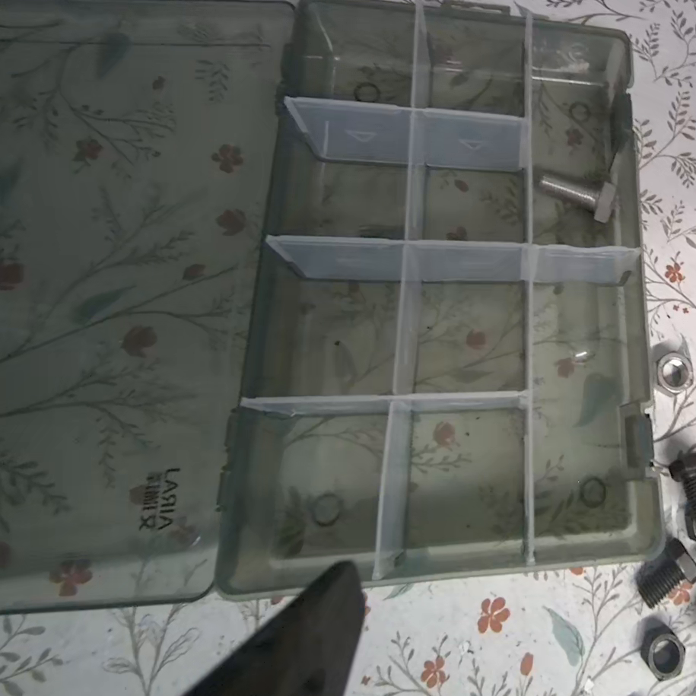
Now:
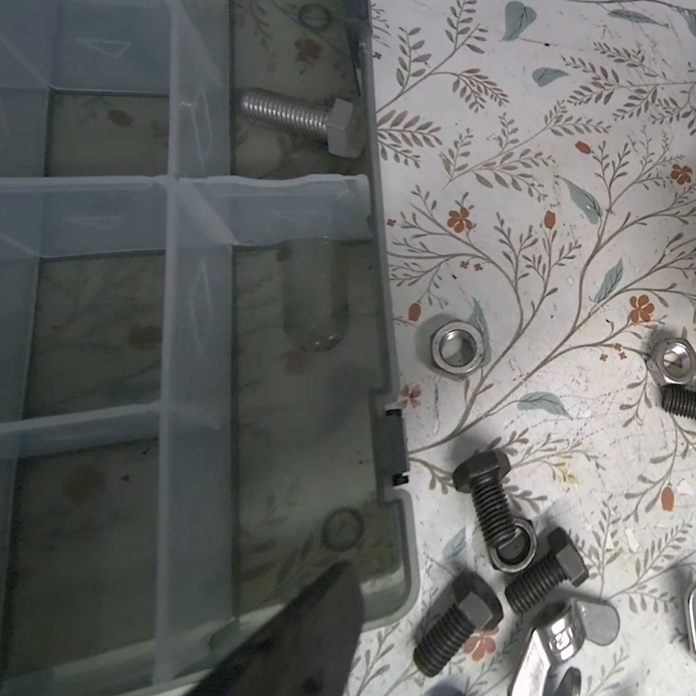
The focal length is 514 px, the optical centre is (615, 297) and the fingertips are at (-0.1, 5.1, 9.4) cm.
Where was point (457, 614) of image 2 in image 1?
[673, 567]
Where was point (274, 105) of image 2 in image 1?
[562, 183]
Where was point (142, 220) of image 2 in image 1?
[501, 267]
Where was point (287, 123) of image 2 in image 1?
[568, 196]
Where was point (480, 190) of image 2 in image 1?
[688, 250]
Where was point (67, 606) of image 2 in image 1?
[435, 511]
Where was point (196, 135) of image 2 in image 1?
[532, 212]
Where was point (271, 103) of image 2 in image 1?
[560, 181]
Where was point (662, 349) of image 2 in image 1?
out of view
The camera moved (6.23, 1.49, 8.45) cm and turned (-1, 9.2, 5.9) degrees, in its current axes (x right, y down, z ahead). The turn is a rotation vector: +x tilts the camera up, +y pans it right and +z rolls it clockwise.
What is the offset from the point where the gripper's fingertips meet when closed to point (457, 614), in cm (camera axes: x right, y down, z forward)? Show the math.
Same point in image 1: (673, 567)
Lens distortion: small
Corrected for the turn = (673, 567) rotated by (1, -9.2, -5.9) degrees = (617, 550)
Parallax in x = 617 - 457 = 160 px
Pixels from centre = 617 - 615 = 2 px
Depth = (focal length * move right - pixels from centre * move ahead) / parallax = (514 * 6.23 - 2 * 8.45) / 160 = (3202.22 - 16.9) / 160 = 3185.32 / 160 = 19.9 cm
Right of the camera ≈ -6.1 cm
Down from the camera ≈ 11.5 cm
Offset = (right, down, depth) - fingertips = (-6.1, 11.5, 19.9) - (-0.1, 5.1, 9.4) = (-6.0, 6.4, 10.5) cm
If I closed now, would that point be between the fingertips? no
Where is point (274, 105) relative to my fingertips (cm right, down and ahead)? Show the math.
Same point in image 1: (562, 183)
Lens distortion: small
Corrected for the turn = (562, 183) rotated by (1, -9.2, -5.9) degrees = (464, 180)
Parallax in x = 464 - 274 = 190 px
Pixels from centre = 464 - 615 = -151 px
Depth = (focal length * move right - pixels from centre * move ahead) / parallax = (514 * 6.23 - (-151) * 8.45) / 190 = (3202.22 - (-1275.95)) / 190 = 4478.17 / 190 = 23.6 cm
Right of the camera ≈ -15.7 cm
Down from the camera ≈ -8.3 cm
Offset = (right, down, depth) - fingertips = (-15.7, -8.3, 23.6) - (-0.1, 5.1, 9.4) = (-15.6, -13.4, 14.2) cm
If I closed now, would that point be between the fingertips? no
